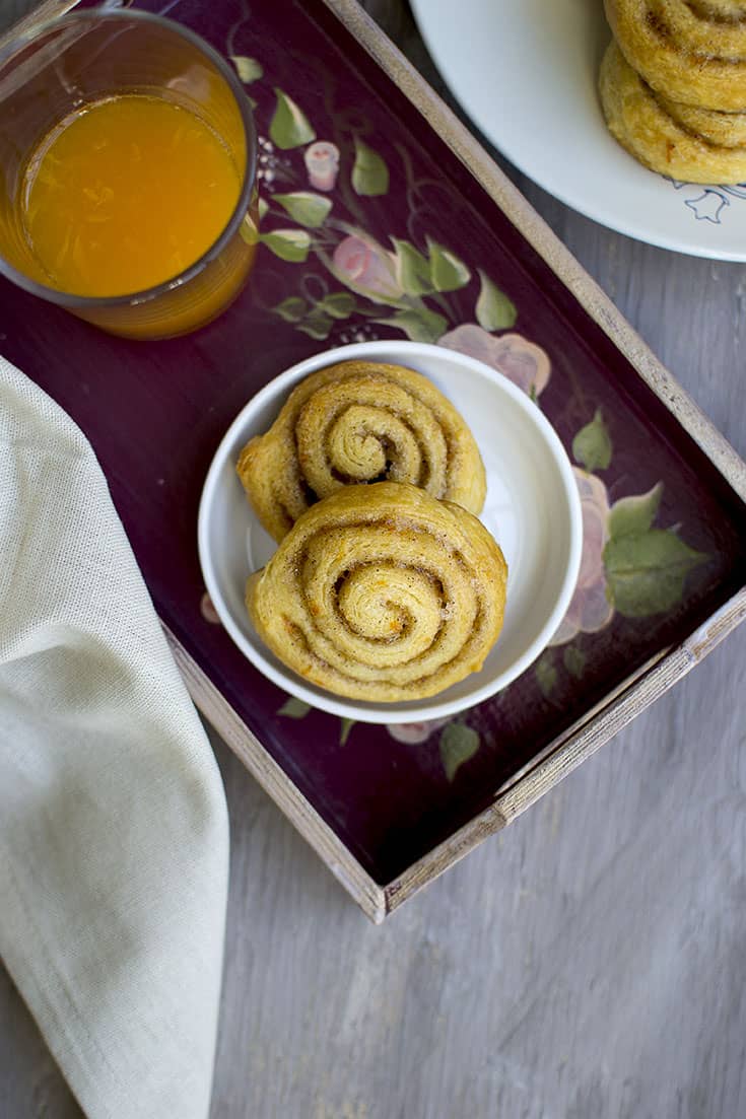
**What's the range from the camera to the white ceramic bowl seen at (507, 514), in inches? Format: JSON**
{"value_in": 20.3}

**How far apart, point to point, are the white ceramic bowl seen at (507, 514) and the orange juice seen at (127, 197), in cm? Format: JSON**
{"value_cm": 16.6}

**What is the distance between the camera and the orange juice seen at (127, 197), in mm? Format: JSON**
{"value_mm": 483}

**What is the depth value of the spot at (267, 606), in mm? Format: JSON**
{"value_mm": 467}

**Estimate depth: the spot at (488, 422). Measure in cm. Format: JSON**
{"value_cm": 51.0}

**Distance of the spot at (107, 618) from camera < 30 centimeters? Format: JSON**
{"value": false}

